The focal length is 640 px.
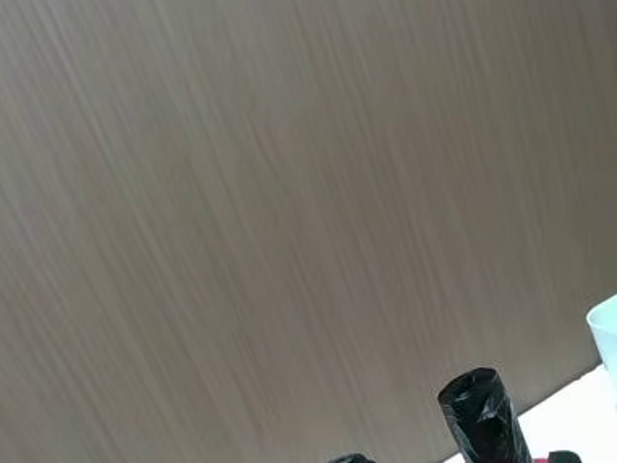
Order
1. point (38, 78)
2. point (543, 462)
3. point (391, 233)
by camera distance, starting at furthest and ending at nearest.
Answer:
point (391, 233) > point (38, 78) > point (543, 462)

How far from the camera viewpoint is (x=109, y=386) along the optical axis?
0.507m

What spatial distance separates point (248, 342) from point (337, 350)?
0.081 m

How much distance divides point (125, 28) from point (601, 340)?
447 millimetres

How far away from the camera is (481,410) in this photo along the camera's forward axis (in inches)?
14.83

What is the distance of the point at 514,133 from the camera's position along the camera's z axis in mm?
607

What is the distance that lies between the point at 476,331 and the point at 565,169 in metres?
0.190

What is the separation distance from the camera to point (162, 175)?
1.672 feet

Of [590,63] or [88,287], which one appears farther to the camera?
[590,63]

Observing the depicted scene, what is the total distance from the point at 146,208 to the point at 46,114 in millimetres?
93

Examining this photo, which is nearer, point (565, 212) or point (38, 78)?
point (38, 78)

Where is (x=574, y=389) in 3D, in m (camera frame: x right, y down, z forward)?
(0.280, 0.167, 0.638)

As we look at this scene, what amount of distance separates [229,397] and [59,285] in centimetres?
15.8

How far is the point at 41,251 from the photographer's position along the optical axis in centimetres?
48.8

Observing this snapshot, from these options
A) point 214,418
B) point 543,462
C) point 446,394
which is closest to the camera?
point 446,394

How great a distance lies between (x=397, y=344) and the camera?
58.3 centimetres

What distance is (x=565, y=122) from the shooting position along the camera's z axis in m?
0.625

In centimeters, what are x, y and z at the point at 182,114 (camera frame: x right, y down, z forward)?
(-9.5, -8.9, 51.2)

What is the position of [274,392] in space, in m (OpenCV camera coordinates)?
(-0.029, 0.139, 0.548)

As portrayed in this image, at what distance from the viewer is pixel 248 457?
54.5cm

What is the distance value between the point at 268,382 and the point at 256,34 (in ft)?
0.936

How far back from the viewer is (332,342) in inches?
22.13

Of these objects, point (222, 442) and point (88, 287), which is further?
point (222, 442)
